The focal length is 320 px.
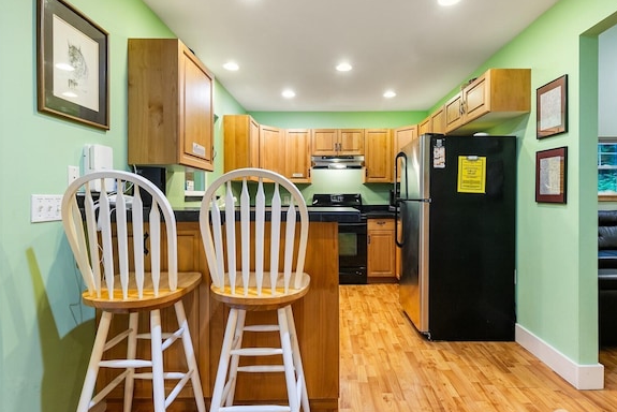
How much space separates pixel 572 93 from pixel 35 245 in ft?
9.53

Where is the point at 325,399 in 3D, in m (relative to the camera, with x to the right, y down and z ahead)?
(0.09, 0.97, 1.62)

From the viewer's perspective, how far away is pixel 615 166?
3921mm

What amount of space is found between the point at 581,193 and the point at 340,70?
87.4 inches

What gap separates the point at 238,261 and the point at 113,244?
0.63 meters

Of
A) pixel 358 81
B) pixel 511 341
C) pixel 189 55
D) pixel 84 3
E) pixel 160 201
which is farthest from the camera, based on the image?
pixel 358 81

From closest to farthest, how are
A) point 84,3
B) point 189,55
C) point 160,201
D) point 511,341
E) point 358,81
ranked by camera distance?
point 160,201, point 84,3, point 189,55, point 511,341, point 358,81

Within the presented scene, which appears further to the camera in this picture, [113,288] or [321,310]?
[321,310]

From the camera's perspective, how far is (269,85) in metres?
3.66

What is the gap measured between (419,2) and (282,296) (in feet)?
6.65

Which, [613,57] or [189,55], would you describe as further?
[613,57]

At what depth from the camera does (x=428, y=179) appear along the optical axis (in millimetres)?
2555

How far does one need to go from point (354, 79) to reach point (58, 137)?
2804 millimetres

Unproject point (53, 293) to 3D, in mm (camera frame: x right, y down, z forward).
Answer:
(-1113, 380, 1395)

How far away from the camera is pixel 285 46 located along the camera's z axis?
2.70m

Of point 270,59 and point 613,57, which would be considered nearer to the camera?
point 270,59

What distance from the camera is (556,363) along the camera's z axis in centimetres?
208

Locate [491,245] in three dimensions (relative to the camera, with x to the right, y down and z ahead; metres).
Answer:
(1.46, 0.31, 2.57)

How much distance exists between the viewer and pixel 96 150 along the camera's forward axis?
1.62 meters

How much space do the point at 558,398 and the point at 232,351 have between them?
5.93ft

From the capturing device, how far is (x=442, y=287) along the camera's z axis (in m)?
2.56

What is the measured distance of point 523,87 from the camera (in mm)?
2373

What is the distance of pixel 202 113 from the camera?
2270 millimetres
